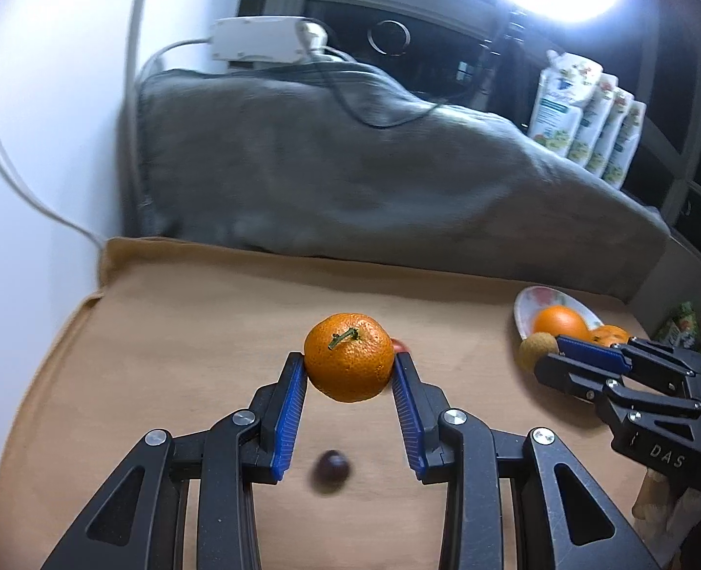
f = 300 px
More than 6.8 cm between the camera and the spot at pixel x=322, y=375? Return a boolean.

True

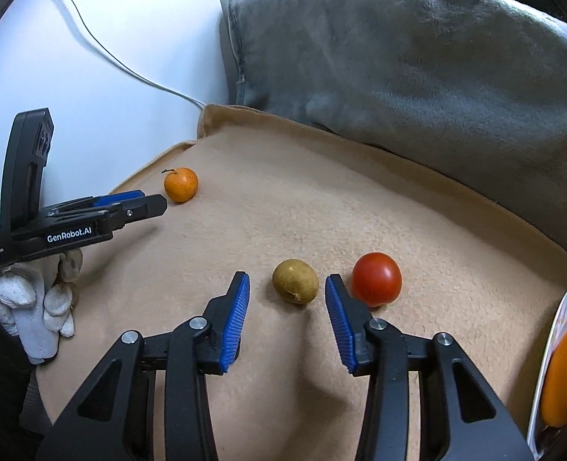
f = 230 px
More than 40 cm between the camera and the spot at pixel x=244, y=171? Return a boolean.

False

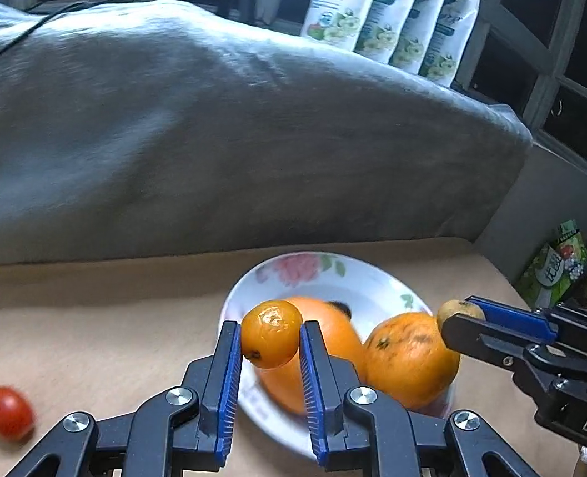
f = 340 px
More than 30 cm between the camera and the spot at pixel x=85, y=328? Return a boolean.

False

